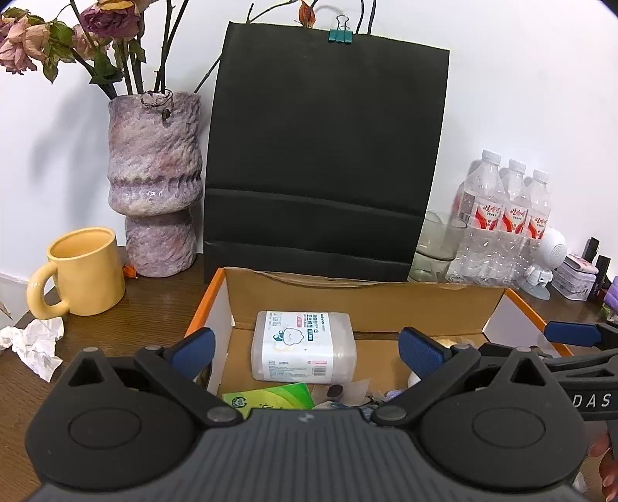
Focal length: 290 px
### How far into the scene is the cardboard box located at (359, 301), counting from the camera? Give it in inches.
11.1 inches

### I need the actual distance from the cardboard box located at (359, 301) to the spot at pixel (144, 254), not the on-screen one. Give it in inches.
10.9 inches

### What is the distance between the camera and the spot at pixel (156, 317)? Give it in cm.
28.8 centimeters

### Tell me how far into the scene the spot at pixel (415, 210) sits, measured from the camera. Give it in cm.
30.8 centimeters

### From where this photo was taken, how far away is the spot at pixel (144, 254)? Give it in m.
0.338 meters

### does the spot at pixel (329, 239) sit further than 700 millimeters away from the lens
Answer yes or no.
no

